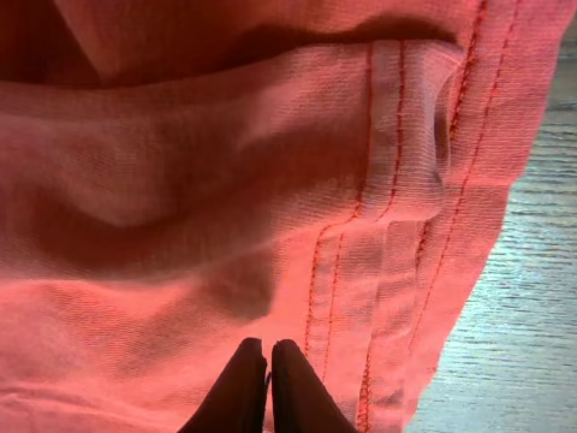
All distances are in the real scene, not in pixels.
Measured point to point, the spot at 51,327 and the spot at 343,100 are 113 mm apart.
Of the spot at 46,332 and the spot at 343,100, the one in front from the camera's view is the spot at 343,100.
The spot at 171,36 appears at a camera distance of 82 mm.
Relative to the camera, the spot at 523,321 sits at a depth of 123 mm.
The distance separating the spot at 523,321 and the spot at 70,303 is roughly 139 mm.
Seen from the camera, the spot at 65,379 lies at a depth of 134 mm.
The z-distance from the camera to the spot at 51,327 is 121 mm.
